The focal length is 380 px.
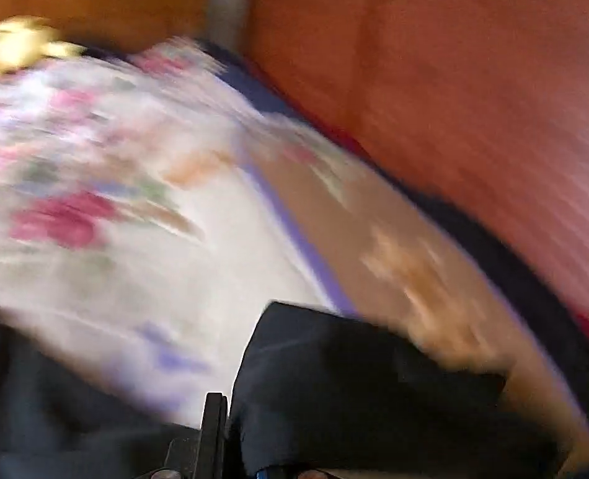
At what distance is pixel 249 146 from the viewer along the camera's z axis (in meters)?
0.467

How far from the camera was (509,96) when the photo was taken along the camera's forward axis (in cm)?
42.6

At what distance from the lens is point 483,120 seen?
18.59 inches

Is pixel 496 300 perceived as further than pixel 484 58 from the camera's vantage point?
No

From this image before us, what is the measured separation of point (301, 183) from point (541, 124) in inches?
12.30

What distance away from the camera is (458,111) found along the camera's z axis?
1.679 feet

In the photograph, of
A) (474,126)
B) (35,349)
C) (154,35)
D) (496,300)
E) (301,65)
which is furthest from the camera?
(154,35)

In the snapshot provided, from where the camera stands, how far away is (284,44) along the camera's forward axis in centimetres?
98.4

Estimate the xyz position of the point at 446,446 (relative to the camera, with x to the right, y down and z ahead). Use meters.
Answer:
(0.081, 0.099, 0.165)

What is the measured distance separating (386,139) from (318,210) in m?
0.363

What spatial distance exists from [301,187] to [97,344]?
250 mm

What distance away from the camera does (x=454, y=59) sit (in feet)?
1.629

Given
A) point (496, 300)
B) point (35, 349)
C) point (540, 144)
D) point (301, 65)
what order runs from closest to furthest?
point (35, 349) → point (496, 300) → point (540, 144) → point (301, 65)

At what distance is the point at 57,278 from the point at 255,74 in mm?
974

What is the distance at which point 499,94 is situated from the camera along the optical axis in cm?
43.9

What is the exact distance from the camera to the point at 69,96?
0.826m

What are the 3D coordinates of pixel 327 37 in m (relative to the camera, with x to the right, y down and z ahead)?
(0.088, -0.457, 0.789)

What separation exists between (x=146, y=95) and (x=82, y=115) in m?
0.156

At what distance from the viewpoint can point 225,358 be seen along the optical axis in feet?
0.880

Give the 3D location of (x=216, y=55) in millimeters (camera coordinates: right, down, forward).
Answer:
(-244, -650, 1226)

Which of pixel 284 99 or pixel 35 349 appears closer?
pixel 35 349

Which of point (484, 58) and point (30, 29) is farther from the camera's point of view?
point (30, 29)

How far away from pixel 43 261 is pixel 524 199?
563mm
